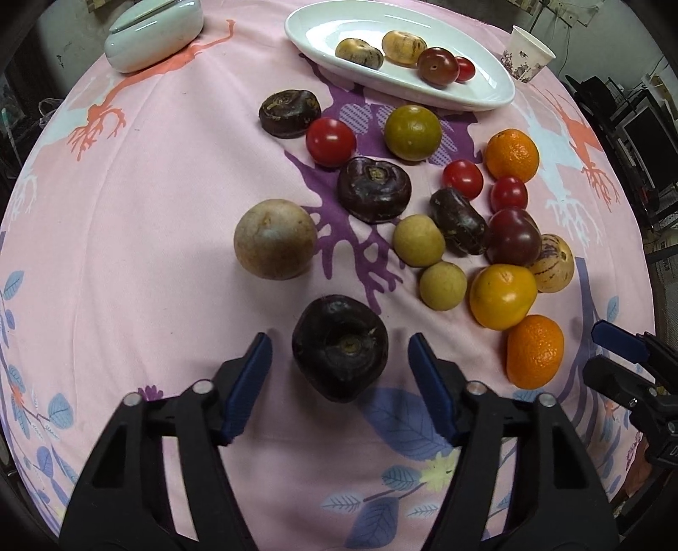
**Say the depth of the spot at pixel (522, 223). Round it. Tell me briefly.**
That's 13 centimetres.

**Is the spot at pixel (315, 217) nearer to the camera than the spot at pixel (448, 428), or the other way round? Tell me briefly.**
The spot at pixel (448, 428) is closer to the camera.

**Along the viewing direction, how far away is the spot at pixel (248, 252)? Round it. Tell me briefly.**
The spot at pixel (248, 252) sits about 11 centimetres away.

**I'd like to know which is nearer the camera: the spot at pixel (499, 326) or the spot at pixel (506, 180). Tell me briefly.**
Going with the spot at pixel (499, 326).

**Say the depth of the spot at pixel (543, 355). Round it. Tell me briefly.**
The camera is 10 centimetres from the spot at pixel (543, 355).

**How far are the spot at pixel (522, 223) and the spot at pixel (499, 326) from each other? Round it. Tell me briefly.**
I get 6 centimetres.

